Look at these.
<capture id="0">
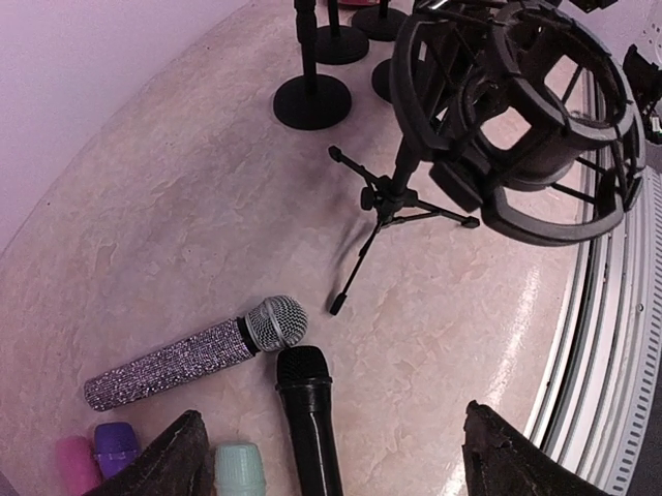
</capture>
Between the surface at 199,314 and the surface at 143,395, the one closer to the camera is the surface at 143,395.
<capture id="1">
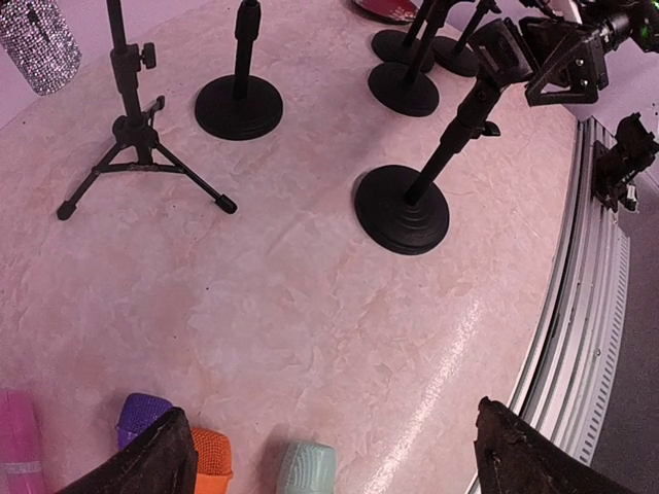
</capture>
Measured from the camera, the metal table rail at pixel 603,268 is 46.1 centimeters away.
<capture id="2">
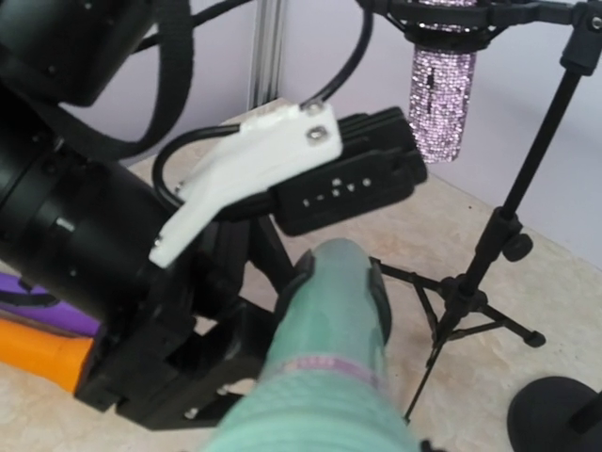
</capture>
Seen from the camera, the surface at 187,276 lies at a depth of 15.8 centimeters.
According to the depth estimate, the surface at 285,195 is 15.2 centimeters from the camera.
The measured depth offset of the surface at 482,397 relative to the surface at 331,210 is 23.2 centimeters.
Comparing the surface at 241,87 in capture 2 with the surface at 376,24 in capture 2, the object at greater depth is the surface at 241,87 in capture 2.
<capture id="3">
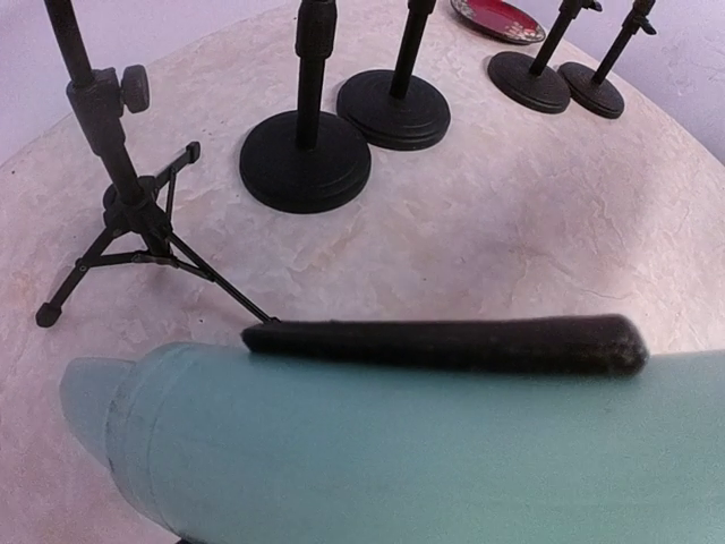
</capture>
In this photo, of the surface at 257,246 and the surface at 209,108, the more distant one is the surface at 209,108.
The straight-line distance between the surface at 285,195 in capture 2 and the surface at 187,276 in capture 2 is 4.3 centimeters.
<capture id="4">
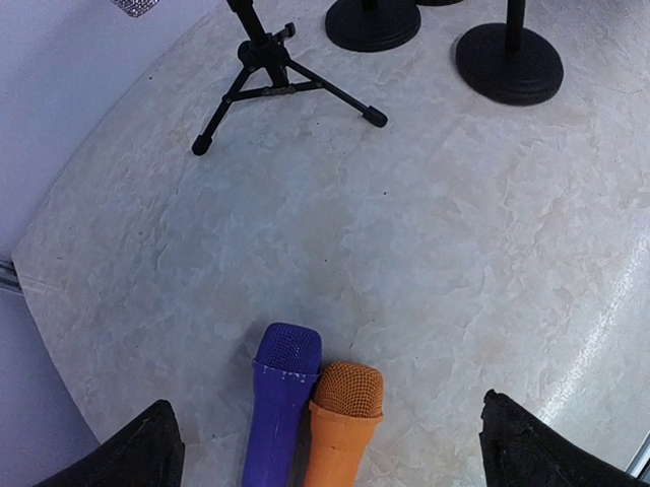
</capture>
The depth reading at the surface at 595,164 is 25.4 centimeters.
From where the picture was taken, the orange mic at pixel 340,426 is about 20.0 centimeters away.
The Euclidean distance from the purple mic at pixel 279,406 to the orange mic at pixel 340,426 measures 4.3 centimeters.
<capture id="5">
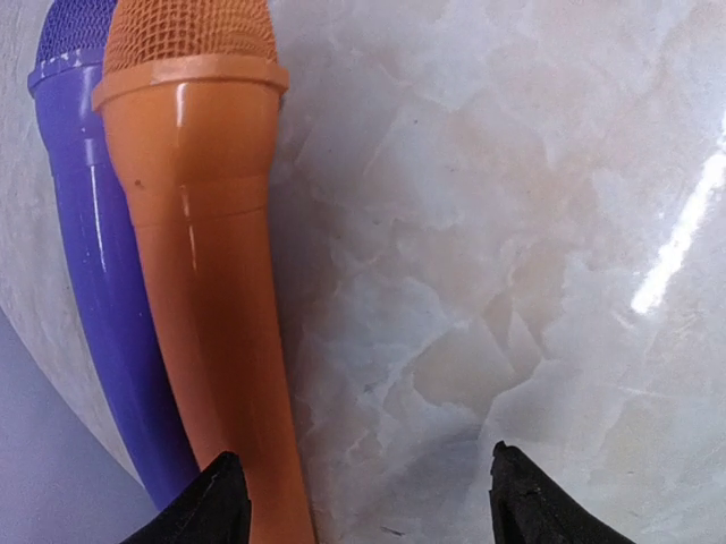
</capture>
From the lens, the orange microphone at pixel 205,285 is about 8.6 centimeters away.
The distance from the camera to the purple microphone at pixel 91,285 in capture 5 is 10.4 centimeters.
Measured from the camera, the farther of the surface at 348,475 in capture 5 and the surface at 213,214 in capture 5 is the surface at 348,475 in capture 5.
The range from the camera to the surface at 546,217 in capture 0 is 40.3 centimeters.
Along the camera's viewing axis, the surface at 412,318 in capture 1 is 35.4 centimeters out.
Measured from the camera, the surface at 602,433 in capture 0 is 28.3 centimeters away.
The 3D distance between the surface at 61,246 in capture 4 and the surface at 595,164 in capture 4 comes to 58.9 centimeters.
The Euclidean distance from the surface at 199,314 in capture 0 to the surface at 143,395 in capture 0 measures 10.3 centimeters.
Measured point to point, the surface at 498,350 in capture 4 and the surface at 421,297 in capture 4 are 7.1 centimeters apart.
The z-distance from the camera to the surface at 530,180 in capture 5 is 8.8 centimeters.
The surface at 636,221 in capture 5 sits 8.0 centimeters from the camera.
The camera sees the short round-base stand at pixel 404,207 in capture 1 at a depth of 39.2 centimeters.
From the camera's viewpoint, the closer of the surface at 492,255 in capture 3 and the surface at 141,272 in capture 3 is the surface at 141,272 in capture 3.
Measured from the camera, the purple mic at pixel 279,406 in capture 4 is 21.8 centimeters away.
